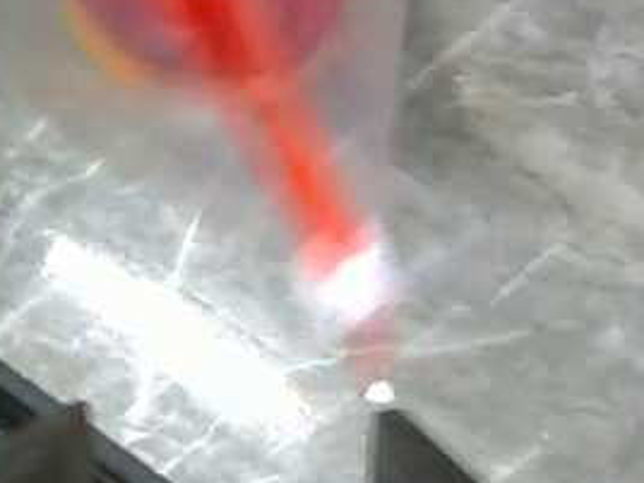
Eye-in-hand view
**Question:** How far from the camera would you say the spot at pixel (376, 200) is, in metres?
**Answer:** 0.34 m from the camera.

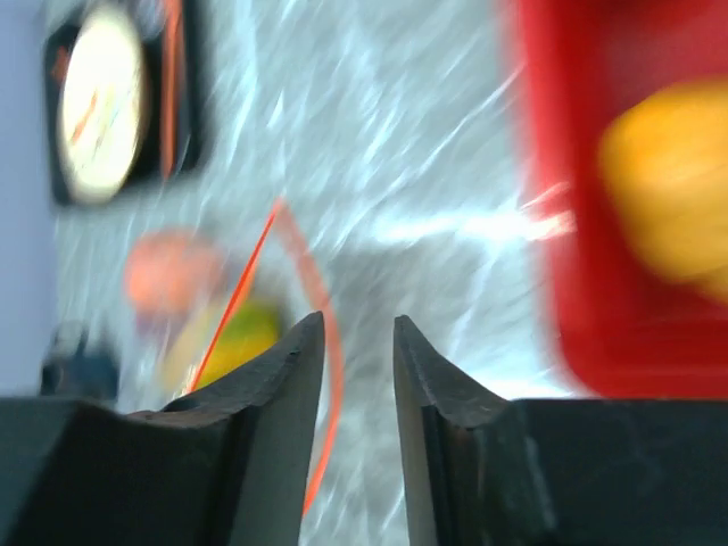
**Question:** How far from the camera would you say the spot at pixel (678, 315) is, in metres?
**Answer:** 0.19 m from the camera.

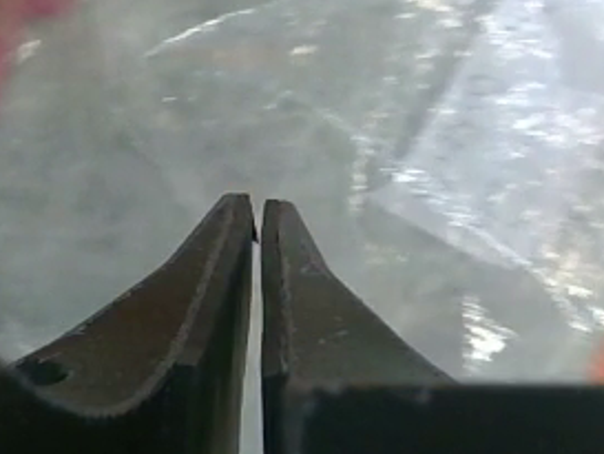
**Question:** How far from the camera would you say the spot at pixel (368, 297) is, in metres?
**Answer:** 0.30 m from the camera.

